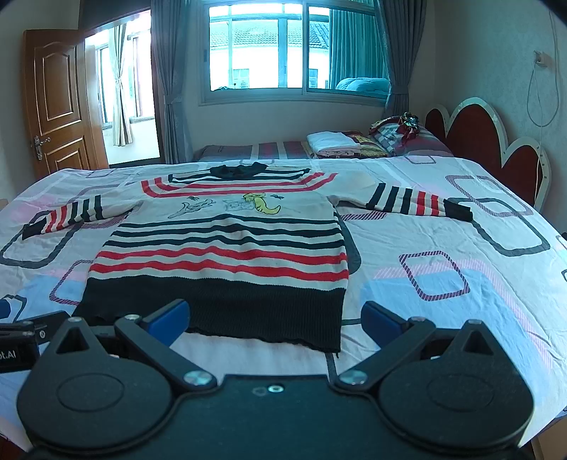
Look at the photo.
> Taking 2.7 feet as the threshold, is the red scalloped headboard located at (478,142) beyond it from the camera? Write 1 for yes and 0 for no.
1
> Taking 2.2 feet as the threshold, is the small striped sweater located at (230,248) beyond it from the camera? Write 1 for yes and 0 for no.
0
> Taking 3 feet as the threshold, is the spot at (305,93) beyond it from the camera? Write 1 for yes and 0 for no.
1
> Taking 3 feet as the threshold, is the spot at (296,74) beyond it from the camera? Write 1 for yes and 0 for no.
1
